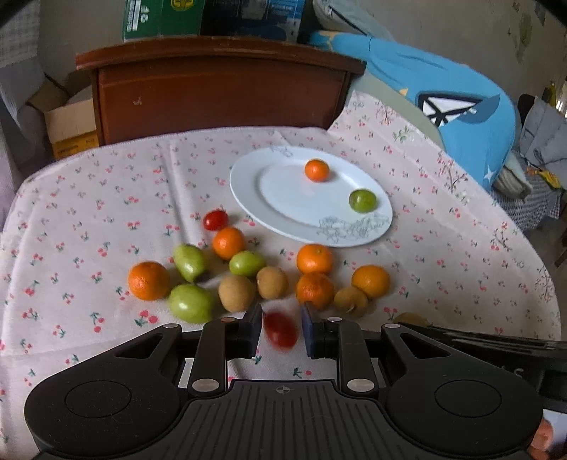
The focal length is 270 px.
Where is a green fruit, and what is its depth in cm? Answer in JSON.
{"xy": [362, 200], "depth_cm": 29.6}
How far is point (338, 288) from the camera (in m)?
0.228
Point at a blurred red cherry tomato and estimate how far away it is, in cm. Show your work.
Location: (280, 328)
Edges: (265, 333), (296, 326)
Size in the image = √((296 - 265)² + (333 - 326)²) = 32 px
True size ≈ 2.4 cm
Distance = focal length × true size / size in the image = 270 × 2.4 / 32 = 20.2 cm
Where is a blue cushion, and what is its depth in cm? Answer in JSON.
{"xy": [460, 106], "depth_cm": 27.3}
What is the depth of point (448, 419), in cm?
4.2
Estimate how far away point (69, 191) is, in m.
0.252
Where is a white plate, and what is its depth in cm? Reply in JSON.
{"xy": [283, 208], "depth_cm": 28.9}
